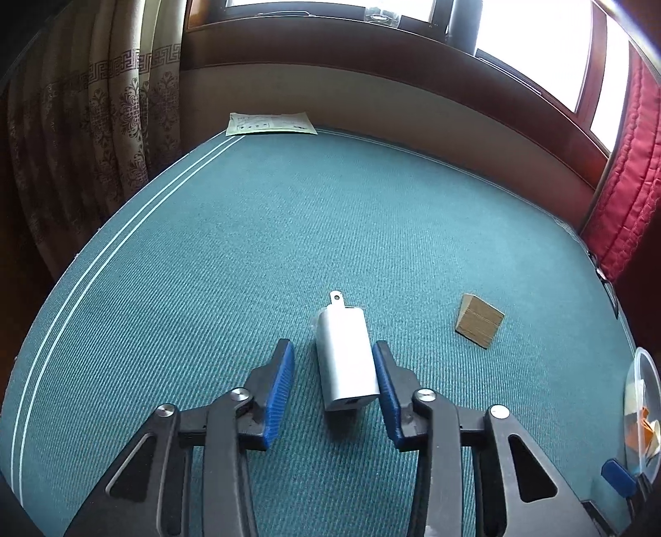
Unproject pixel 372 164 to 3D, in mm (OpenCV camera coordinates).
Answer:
(56, -152, 309)

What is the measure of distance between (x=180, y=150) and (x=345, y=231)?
54.9cm

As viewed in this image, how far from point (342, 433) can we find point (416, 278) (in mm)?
121

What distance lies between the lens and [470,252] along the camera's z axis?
0.218 m

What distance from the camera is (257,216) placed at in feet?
0.649

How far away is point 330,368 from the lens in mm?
100

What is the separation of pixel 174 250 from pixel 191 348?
0.081m

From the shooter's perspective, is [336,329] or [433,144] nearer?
[336,329]

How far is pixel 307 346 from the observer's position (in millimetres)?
133

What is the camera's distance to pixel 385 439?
0.343ft

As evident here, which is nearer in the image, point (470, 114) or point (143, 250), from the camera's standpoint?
point (143, 250)

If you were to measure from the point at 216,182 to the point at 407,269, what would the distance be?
0.201 metres

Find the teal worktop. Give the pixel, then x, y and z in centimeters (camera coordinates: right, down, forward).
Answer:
[289, 231], at (-3.1, -3.7, 19.1)

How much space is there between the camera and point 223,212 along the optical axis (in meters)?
0.195

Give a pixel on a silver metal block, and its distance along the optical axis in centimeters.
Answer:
(346, 358), 10.1 centimeters

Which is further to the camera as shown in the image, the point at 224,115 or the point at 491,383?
the point at 224,115

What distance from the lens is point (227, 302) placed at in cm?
14.1

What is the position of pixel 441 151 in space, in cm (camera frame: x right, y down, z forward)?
(22.5, -25.7, 43.0)

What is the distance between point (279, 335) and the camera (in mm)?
134
